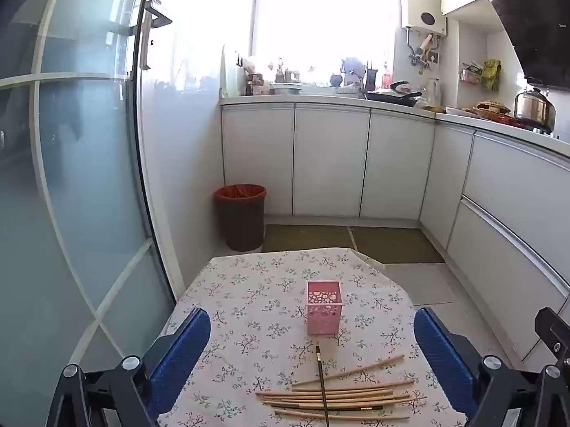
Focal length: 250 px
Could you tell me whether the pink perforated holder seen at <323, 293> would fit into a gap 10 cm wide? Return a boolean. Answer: true
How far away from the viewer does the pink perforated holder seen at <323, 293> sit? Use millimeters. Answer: I'd estimate 549 mm.
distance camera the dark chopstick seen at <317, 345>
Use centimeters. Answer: The camera is 51.0 cm from the dark chopstick seen at <317, 345>.
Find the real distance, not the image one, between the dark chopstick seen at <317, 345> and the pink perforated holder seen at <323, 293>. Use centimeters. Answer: Straight line: 11.5 cm.
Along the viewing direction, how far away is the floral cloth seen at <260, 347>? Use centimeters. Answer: 49.3 cm, roughly.
